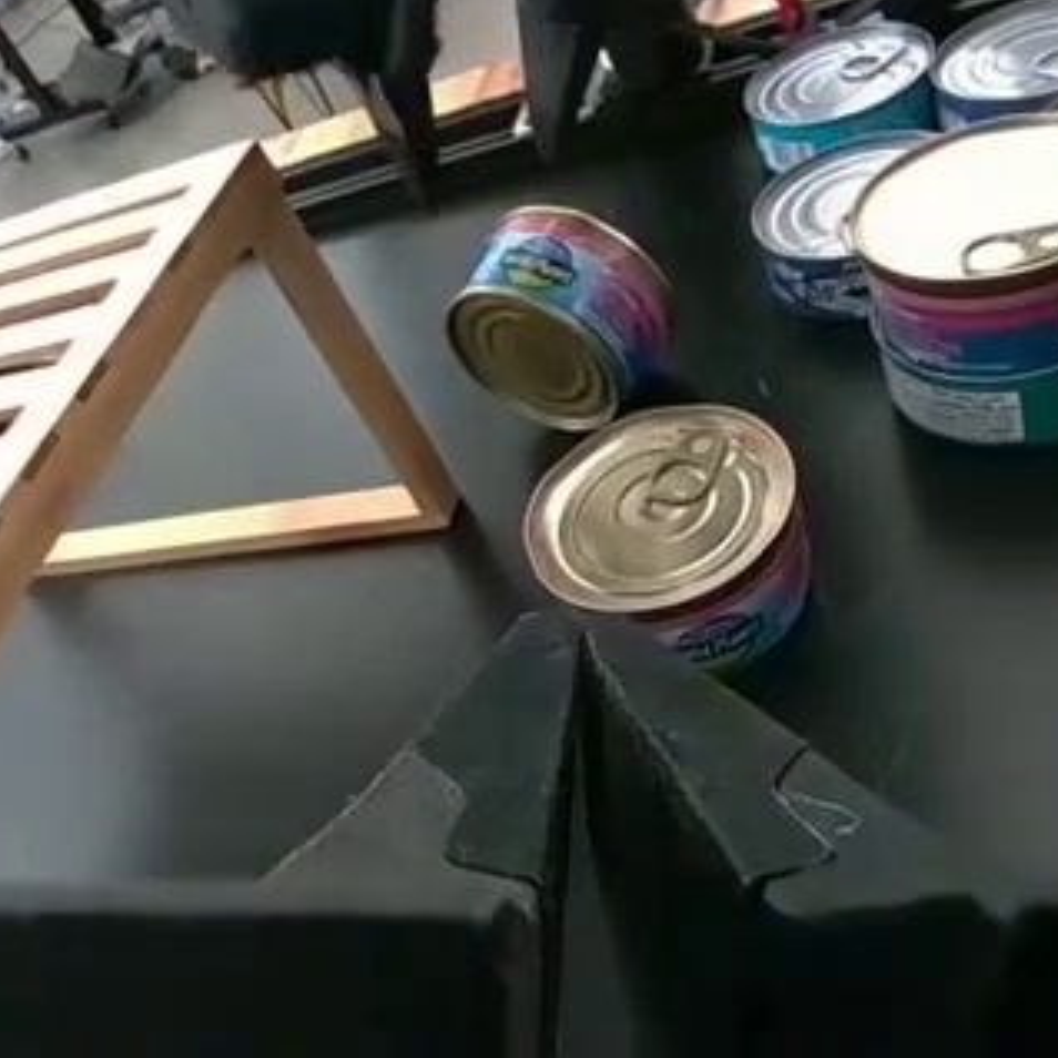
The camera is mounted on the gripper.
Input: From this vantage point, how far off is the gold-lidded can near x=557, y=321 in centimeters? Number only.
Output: 38.7
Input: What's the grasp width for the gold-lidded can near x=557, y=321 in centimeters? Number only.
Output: 7.7
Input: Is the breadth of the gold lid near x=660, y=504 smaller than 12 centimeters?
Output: yes
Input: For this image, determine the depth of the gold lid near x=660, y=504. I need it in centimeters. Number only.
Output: 33.9
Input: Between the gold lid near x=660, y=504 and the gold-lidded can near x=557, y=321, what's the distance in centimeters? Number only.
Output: 8.5
